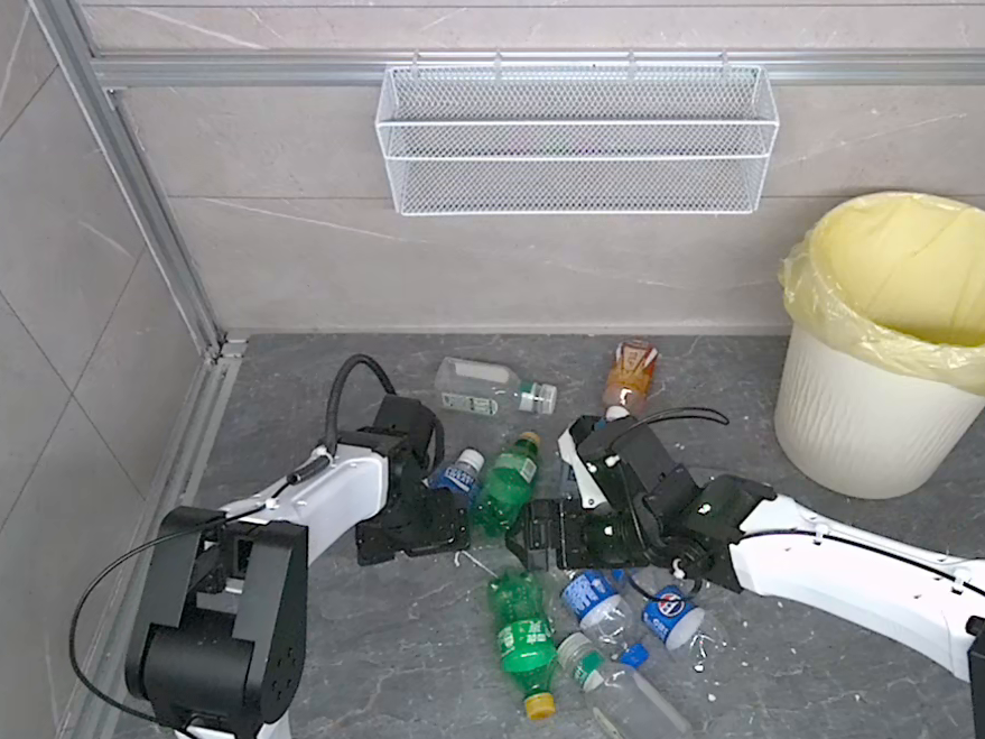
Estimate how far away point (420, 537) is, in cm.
87.7
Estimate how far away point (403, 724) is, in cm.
86.4
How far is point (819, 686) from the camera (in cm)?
89.3
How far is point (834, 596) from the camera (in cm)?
55.8
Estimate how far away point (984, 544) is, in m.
1.009
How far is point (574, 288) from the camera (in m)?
1.202
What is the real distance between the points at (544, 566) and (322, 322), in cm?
66.8
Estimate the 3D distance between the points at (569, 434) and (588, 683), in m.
0.268
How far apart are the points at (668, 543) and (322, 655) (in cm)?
47.7
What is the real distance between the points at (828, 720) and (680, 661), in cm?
16.7
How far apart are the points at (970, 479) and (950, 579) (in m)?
0.644
